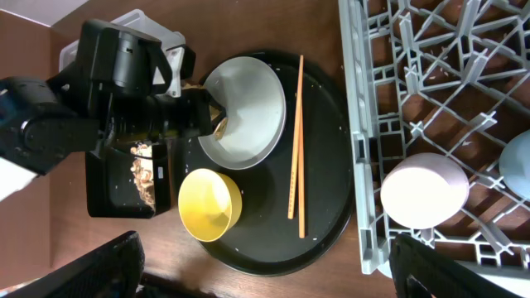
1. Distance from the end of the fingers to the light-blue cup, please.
26.3 cm.
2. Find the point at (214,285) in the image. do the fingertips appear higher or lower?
Higher.
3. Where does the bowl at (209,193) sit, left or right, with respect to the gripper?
Left.
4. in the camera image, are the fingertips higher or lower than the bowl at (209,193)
Lower.
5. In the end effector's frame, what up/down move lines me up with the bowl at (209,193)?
Down: 20.7 cm.
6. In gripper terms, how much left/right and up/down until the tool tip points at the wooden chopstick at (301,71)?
Right: 5.3 cm, up: 1.1 cm.
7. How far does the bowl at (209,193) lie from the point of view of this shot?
49.0 cm.
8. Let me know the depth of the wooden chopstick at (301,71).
38.6 cm.
